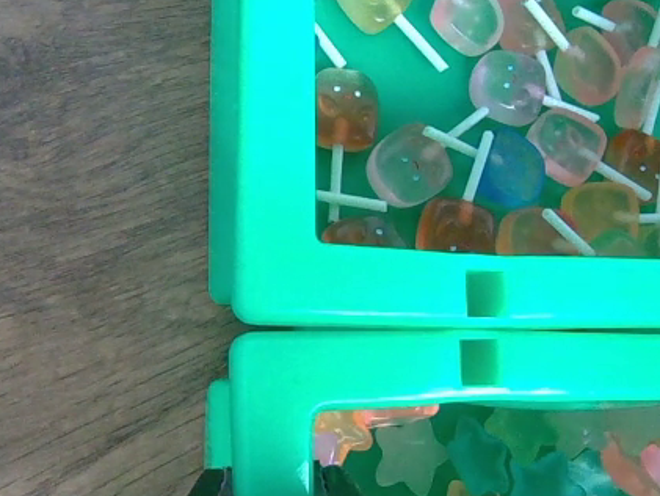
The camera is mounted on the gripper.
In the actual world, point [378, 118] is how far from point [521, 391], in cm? 10.3 cm
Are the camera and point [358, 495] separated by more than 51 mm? yes
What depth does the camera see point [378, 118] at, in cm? 17.5 cm
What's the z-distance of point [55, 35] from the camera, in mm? 151 mm
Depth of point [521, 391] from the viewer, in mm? 90 mm
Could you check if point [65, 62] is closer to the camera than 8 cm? no
